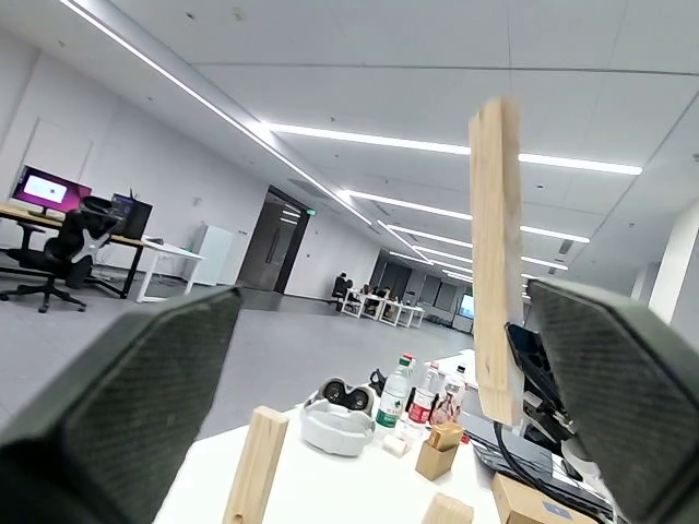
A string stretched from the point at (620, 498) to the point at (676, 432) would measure 26 mm.
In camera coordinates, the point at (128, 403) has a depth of 69 mm.
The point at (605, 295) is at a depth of 80 mm.
